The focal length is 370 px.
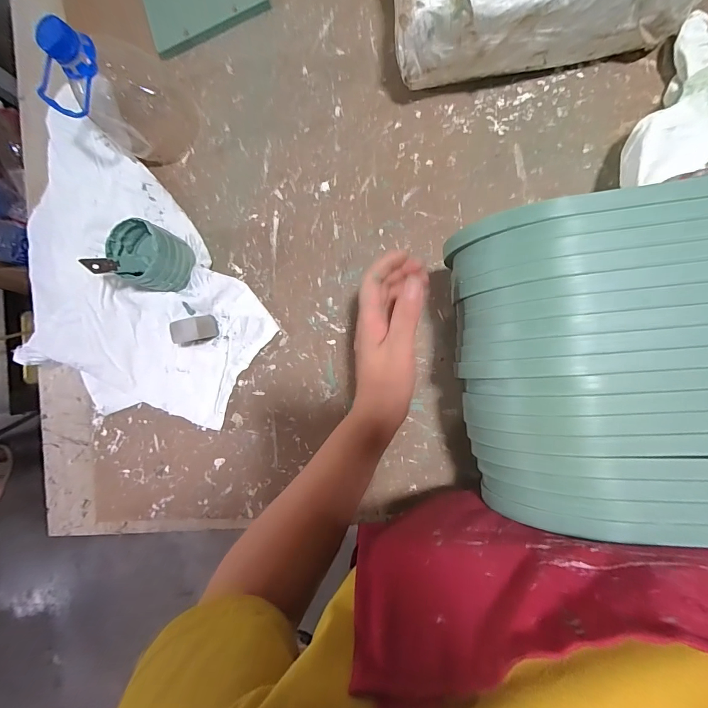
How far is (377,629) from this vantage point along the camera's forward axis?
0.170 meters

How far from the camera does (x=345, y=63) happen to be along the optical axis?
40.7 cm

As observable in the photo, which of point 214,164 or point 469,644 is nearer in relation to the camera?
point 469,644

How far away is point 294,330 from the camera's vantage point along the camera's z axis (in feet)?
1.350

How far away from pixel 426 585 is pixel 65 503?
20.43 inches

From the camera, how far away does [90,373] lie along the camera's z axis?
437 mm

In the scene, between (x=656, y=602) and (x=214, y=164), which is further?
(x=214, y=164)

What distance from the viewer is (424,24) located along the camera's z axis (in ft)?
0.995

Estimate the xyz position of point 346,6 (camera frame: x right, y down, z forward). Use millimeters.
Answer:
(-9, -387, 409)

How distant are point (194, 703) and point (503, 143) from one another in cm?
49.3

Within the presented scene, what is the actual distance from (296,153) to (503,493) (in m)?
0.399

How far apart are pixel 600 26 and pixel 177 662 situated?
1.865 feet

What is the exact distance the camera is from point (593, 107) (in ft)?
1.188

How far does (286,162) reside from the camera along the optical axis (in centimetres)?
41.7

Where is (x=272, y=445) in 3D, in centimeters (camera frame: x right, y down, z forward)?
(-9.2, 10.3, 41.4)

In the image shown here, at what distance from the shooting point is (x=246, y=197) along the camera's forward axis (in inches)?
16.74

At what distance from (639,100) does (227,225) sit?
17.33 inches

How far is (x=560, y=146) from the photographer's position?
14.40 inches

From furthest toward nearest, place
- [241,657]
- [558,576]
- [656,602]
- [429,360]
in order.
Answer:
[429,360]
[241,657]
[558,576]
[656,602]

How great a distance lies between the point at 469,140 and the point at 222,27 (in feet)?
1.039

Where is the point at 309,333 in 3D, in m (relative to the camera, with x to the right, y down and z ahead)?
(-0.049, -0.023, 0.407)

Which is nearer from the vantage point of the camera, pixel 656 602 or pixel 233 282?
pixel 656 602

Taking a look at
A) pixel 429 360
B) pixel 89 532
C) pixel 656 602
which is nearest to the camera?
pixel 656 602
